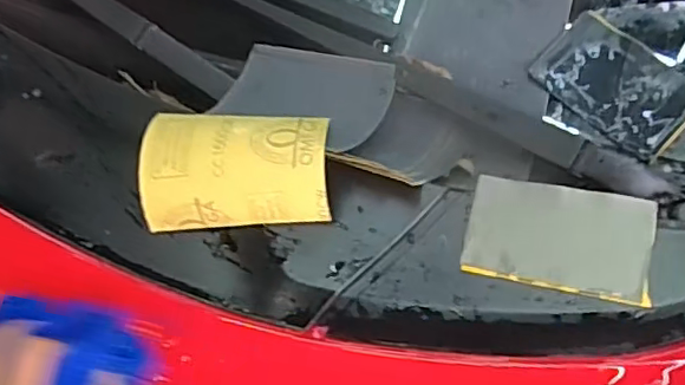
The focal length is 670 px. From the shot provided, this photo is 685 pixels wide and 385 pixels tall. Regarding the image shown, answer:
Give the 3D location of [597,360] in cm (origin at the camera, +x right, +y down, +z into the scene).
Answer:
(16.0, 10.6, 42.4)

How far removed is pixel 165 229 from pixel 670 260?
1.156 feet

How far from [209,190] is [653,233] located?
1.005 ft

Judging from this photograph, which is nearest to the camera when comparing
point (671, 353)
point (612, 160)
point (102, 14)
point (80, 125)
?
point (671, 353)

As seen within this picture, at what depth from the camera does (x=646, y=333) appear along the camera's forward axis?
0.424 m

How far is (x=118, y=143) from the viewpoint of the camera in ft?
1.881

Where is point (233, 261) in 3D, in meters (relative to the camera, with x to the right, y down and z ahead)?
(-0.080, 0.050, 0.491)

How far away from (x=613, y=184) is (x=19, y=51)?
539mm

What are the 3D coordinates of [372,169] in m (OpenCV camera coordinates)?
(0.021, -0.016, 0.480)

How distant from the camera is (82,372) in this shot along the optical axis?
0.435m

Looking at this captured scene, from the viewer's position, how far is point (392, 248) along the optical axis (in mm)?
472

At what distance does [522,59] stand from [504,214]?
0.490 ft

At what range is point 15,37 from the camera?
2.171 ft

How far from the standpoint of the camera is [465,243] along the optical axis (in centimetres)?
46.5

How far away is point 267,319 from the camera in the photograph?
465mm

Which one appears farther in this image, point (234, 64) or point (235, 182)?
point (234, 64)

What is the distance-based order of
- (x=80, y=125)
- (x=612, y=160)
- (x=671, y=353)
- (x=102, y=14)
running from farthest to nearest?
(x=102, y=14) > (x=80, y=125) > (x=612, y=160) > (x=671, y=353)

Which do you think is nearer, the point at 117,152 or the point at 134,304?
the point at 134,304

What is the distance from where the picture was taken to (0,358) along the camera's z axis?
16.95 inches

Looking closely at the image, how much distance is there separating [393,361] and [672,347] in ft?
0.571

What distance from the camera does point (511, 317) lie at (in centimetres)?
43.8

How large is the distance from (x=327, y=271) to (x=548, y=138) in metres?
0.187
